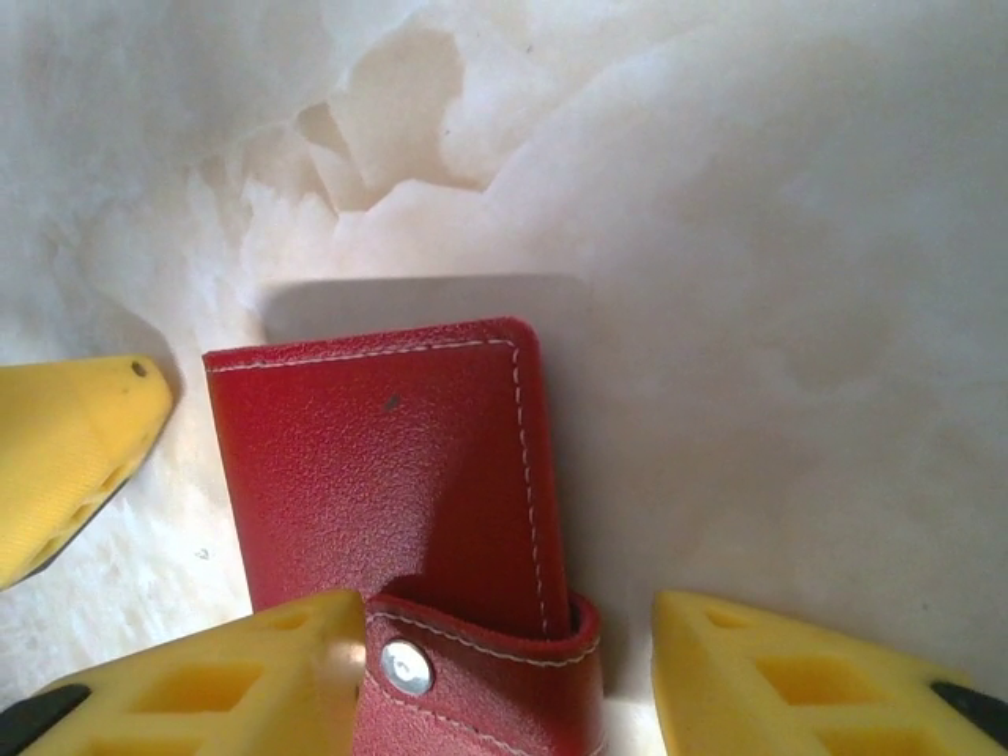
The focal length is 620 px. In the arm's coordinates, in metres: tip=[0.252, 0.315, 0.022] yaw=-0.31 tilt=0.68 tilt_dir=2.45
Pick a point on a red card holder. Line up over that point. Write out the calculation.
Red card holder: at (386, 457)
Going straight down, the gripper lands at: (508, 618)
Offset right in the image ≈ -0.022 m
Offset up in the image ≈ 0.022 m
Image right, in the arm's axes = (cos(yaw), sin(yaw)) = (cos(-0.31), sin(-0.31)) = (0.952, -0.305)
Image up, in the arm's axes = (-sin(yaw), cos(yaw)) = (0.305, 0.952)
Move = offset right × image right + offset up × image up = -0.022 × (0.952, -0.305) + 0.022 × (0.305, 0.952) = (-0.014, 0.028) m
New position = tip + move = (0.252, 0.315) + (-0.014, 0.028) = (0.238, 0.343) m
Distance to move = √((-0.014)² + 0.028²) = 0.031 m
Lined up before moving (within 0.02 m)? 0.031 ≥ 0.02, so no
